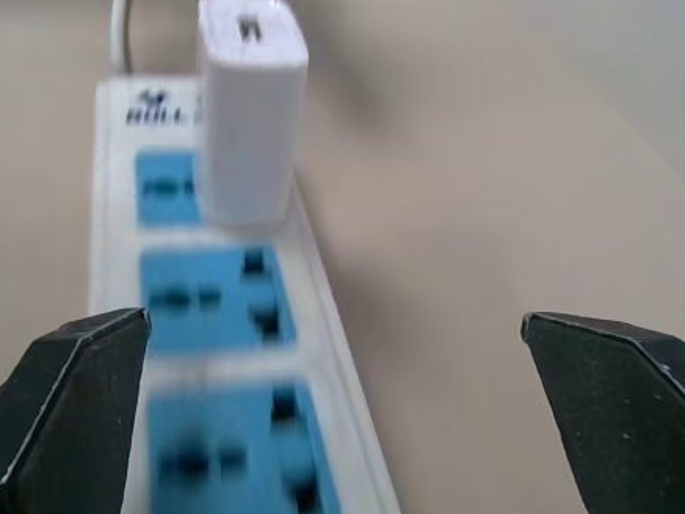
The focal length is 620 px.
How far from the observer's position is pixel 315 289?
0.548 ft

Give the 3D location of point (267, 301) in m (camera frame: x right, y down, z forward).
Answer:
(-0.020, 0.012, 0.159)

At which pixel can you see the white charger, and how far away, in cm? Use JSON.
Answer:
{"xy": [250, 97], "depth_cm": 15.1}

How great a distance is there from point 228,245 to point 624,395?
4.46 inches

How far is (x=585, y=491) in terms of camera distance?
8.9 centimetres

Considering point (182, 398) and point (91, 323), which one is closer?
point (91, 323)

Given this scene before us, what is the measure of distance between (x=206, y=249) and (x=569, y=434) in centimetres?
10.5

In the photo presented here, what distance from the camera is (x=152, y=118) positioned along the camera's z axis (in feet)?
0.651

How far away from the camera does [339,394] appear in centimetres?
14.6

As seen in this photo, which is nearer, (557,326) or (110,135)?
(557,326)

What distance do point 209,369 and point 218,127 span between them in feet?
0.197

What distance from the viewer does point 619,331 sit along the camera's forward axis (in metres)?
0.084

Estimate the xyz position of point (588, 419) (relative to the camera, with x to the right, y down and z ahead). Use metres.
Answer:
(0.034, 0.022, 0.088)

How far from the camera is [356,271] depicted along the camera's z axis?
0.667ft

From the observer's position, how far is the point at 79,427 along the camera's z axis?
6.8 cm

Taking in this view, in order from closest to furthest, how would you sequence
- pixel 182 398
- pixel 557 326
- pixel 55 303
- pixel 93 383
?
pixel 93 383 → pixel 557 326 → pixel 182 398 → pixel 55 303

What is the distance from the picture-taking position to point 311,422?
0.139 metres
